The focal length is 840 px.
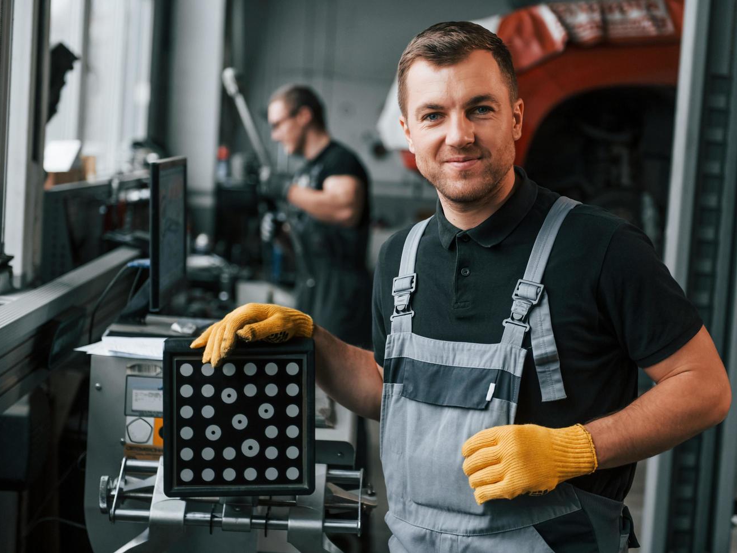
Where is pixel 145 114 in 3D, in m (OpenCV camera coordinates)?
(-1.51, -1.10, 5.67)

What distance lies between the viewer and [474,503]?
1415 mm

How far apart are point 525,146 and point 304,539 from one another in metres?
3.23

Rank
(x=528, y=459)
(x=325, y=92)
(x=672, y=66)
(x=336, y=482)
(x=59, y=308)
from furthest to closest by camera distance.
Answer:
(x=325, y=92) > (x=672, y=66) > (x=59, y=308) > (x=336, y=482) > (x=528, y=459)

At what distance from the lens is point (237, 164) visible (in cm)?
658

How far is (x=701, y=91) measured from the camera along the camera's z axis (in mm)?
2690

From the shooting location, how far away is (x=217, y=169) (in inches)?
240

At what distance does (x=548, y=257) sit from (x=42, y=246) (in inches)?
78.8

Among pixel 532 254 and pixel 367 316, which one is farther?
pixel 367 316

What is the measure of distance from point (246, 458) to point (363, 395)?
290 millimetres

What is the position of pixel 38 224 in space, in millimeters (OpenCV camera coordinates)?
(-1055, -165, 2679)

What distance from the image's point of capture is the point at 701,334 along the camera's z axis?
54.7 inches

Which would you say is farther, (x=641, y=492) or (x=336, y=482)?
(x=641, y=492)

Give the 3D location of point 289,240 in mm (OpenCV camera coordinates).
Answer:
(-509, -231, 5399)

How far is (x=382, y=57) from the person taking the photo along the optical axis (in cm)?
827

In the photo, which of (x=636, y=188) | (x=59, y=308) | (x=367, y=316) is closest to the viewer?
(x=59, y=308)

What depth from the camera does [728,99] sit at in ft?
8.91

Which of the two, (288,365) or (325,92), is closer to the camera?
(288,365)

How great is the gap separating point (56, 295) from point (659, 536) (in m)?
2.06

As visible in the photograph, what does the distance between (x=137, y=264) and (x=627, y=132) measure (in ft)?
13.1

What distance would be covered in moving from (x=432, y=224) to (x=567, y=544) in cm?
64

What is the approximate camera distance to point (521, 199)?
1512 millimetres

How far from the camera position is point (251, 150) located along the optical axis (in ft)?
27.2
